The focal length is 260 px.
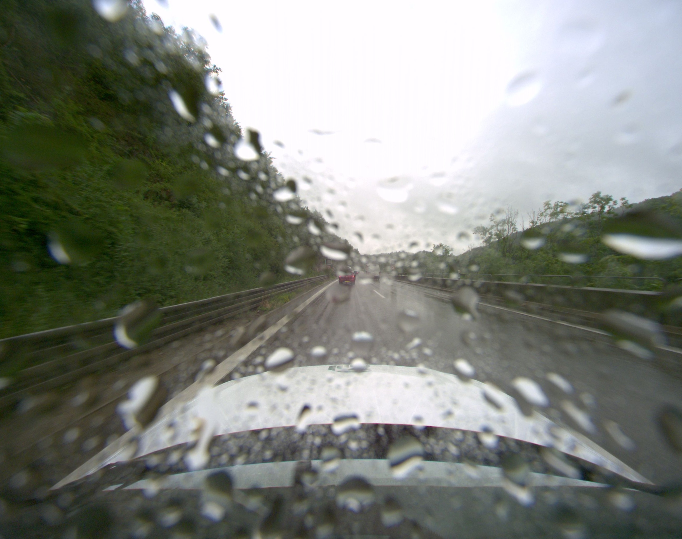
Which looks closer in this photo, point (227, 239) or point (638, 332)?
point (638, 332)

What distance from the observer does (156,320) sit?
439 cm

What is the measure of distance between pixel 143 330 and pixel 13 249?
3.19 metres

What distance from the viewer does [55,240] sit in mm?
5221

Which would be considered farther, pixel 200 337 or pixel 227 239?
pixel 227 239

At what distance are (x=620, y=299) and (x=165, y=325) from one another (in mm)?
11204

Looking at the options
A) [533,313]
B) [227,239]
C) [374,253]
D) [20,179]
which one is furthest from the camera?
[374,253]

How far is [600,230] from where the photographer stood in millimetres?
21065

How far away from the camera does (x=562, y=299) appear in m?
9.05

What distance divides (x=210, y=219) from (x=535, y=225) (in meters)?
30.3

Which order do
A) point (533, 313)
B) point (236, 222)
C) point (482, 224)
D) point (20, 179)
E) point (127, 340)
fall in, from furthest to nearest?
1. point (482, 224)
2. point (236, 222)
3. point (533, 313)
4. point (20, 179)
5. point (127, 340)

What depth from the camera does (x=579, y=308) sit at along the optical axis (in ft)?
27.4

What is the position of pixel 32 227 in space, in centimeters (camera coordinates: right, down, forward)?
(-584, -74, 475)

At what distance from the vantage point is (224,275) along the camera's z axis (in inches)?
403

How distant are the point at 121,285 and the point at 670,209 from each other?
26.7 m

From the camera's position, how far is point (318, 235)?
46434 mm

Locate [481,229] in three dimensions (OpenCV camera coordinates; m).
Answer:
(18.17, -5.09, 34.07)

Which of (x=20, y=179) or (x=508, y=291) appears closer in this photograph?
(x=20, y=179)

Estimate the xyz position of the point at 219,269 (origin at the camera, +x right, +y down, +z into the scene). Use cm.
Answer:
(-486, 4, 981)

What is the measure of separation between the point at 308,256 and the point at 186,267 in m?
29.8

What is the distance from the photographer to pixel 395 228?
155 feet

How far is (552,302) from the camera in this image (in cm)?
949

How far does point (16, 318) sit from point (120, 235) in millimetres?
2619
